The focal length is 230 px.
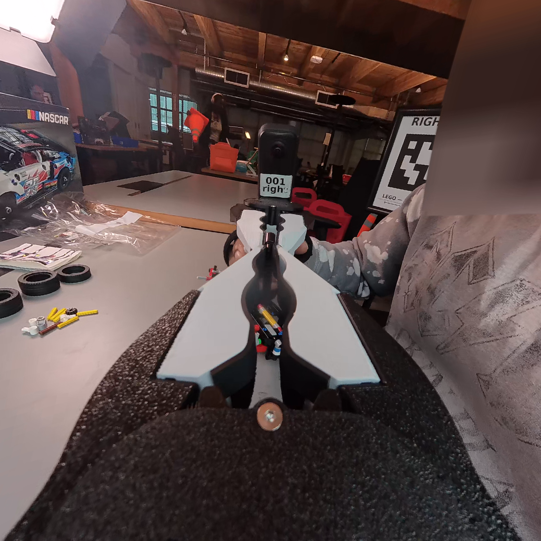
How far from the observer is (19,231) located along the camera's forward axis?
1.520 feet

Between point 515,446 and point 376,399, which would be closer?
point 376,399

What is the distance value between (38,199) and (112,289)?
13.23 inches

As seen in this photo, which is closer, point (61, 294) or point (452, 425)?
point (452, 425)

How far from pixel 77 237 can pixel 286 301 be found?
588 mm

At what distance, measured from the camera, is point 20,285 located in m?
0.329

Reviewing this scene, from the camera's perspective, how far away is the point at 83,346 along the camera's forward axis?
0.278 metres

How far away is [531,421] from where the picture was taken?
0.152 metres

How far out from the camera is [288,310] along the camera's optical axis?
4.07 inches

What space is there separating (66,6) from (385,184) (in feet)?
2.807

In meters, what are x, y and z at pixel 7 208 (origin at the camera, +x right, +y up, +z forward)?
(-0.524, 0.122, 0.451)

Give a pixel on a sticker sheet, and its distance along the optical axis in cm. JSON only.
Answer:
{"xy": [38, 256], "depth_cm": 41.4}

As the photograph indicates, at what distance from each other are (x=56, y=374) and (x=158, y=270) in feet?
0.806

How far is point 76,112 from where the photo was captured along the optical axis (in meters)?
2.712

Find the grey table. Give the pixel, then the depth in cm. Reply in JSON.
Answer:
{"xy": [132, 292], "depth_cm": 38.4}

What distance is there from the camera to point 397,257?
40.0 cm

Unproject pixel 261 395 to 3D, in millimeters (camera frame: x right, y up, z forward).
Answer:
(-11, -144, 262)

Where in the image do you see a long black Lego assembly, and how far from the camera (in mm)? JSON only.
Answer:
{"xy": [268, 329], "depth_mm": 276}

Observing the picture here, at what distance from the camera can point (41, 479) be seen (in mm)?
171

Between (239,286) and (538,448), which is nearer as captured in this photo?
(239,286)
